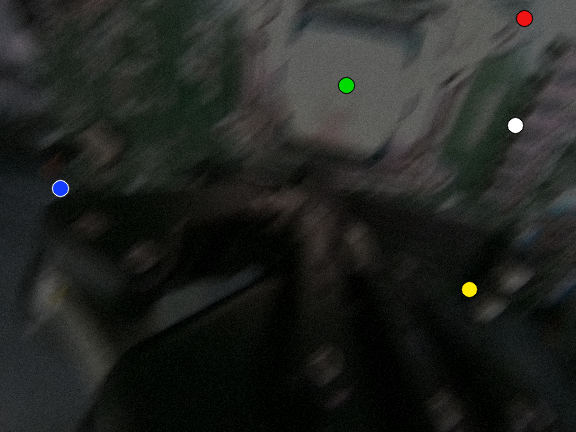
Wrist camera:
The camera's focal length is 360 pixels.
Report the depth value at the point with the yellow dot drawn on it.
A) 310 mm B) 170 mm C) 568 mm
B)
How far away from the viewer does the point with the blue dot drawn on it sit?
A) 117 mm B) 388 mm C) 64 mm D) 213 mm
D)
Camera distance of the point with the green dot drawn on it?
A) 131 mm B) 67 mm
A)
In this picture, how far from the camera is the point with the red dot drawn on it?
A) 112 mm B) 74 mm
A)
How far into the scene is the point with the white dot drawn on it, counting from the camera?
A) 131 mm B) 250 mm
A)
